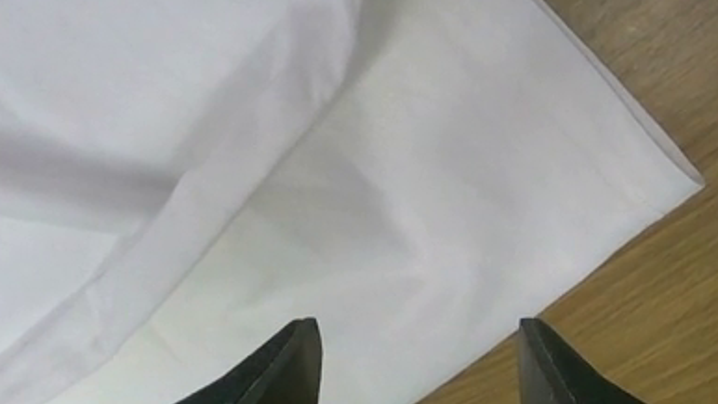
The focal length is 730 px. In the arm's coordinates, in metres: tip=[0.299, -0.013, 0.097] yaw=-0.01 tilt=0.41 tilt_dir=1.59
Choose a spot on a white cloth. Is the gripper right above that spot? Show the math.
White cloth: at (480, 166)
Where the gripper would land: (427, 183)
Offset right in the picture ~ 0.016 m
Offset up in the picture ~ 0.005 m
Picture right, in the arm's axes = (cos(yaw), sin(yaw)) = (cos(-0.01), sin(-0.01)) = (1.000, -0.010)
Picture up, in the arm's axes = (-sin(yaw), cos(yaw)) = (0.010, 1.000)
Move = offset right * picture right + offset up * picture up = 0.016 * (1.000, -0.010) + 0.005 * (0.010, 1.000) = (0.016, 0.005) m
Goal = tip + move = (0.299, -0.013) + (0.016, 0.005) = (0.315, -0.008) m
Distance to move = sqrt(0.016**2 + 0.005**2) = 0.017 m
Lined up (within 0.02 m)? 0.017 < 0.02, so yes
